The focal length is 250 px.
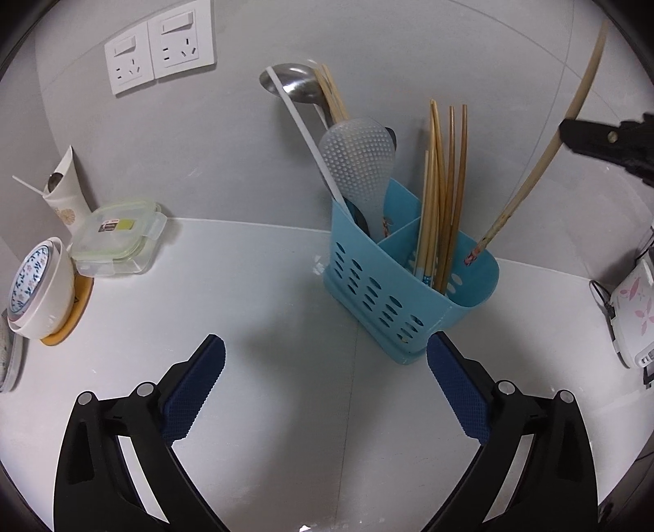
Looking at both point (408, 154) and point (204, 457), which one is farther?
point (408, 154)

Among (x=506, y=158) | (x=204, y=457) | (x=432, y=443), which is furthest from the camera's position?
(x=506, y=158)

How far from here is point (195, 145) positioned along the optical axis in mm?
272

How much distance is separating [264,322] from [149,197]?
0.30 metres

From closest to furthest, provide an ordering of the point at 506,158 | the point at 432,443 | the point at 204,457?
the point at 204,457 → the point at 432,443 → the point at 506,158

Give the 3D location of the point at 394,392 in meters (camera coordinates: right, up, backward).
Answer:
(0.076, -0.133, -0.242)

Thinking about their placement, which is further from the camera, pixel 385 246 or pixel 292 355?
pixel 292 355

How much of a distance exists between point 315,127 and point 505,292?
0.37 metres

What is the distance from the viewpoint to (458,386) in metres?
0.08

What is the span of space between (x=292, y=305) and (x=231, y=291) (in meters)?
0.08

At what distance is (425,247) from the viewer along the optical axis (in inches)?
8.68

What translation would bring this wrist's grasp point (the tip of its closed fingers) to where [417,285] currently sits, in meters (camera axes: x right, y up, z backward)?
(0.069, 0.023, -0.045)

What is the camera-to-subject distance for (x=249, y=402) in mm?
228

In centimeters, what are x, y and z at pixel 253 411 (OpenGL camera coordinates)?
(-7.2, -14.6, -22.2)

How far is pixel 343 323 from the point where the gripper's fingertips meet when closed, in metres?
0.17

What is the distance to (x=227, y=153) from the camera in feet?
0.93

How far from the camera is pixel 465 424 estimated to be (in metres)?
0.07

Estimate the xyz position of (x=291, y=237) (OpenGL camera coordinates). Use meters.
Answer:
(-0.048, 0.047, -0.368)

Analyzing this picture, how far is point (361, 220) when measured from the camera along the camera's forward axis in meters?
0.24

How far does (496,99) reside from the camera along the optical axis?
17.8cm

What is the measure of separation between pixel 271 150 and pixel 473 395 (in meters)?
0.30

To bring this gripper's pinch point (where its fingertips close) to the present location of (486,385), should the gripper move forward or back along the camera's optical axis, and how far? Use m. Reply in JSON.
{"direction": "back", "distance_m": 0.064}

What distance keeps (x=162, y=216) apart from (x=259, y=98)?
0.22 metres

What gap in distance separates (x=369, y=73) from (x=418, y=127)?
0.265ft

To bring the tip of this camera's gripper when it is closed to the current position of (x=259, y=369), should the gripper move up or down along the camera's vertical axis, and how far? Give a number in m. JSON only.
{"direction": "down", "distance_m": 0.074}

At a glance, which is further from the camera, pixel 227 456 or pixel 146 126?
pixel 146 126

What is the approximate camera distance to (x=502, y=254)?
36.0 centimetres
